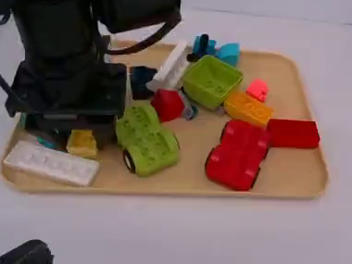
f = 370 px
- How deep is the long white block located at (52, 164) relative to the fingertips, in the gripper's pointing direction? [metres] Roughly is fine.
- 0.27 m or so.
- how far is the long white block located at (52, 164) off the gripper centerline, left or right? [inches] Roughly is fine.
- That's 7 in to the left.
